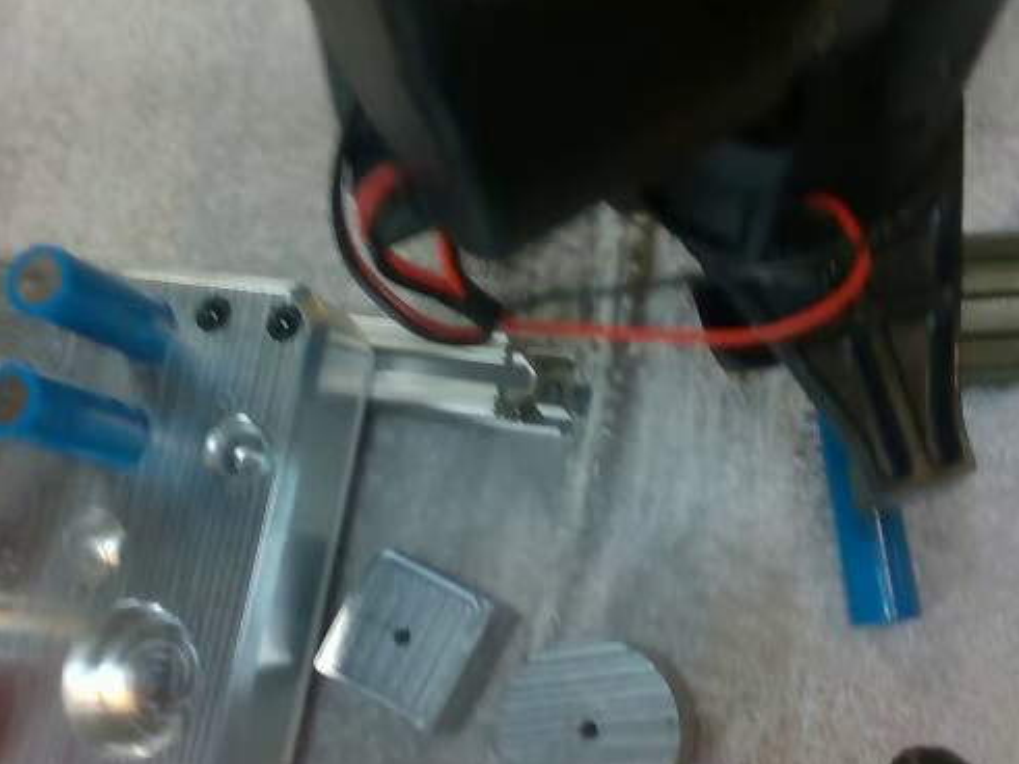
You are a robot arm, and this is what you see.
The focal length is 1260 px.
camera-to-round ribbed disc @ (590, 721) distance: 0.331m.
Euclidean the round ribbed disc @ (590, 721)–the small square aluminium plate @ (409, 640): 0.055m.
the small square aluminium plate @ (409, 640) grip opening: 0.043m.
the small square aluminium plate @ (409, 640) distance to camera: 0.348m.
